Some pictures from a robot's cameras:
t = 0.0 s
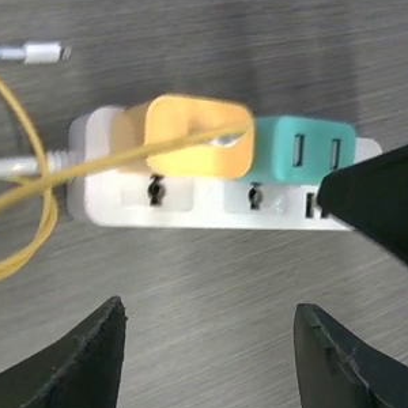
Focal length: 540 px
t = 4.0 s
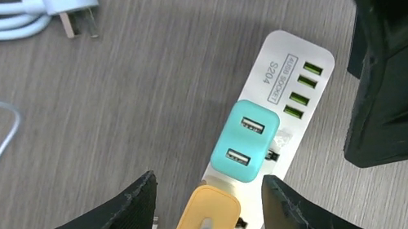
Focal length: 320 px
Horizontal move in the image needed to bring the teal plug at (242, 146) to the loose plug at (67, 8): left.
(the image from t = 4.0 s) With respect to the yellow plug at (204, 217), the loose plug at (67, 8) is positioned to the left in the frame.
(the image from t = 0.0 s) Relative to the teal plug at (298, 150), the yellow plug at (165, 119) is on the left in the image.
